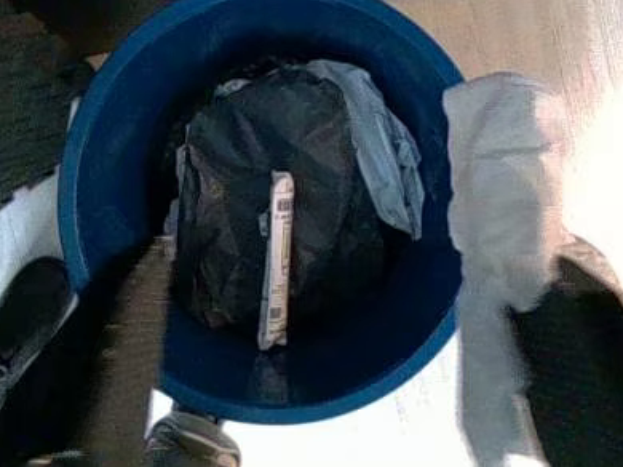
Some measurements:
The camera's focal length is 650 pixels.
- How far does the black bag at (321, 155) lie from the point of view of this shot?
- 54.1 cm
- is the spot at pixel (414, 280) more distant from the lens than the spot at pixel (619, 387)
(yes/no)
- Yes
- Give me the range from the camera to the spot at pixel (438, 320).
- 47.0 cm
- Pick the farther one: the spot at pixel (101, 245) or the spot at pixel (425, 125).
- The spot at pixel (425, 125)
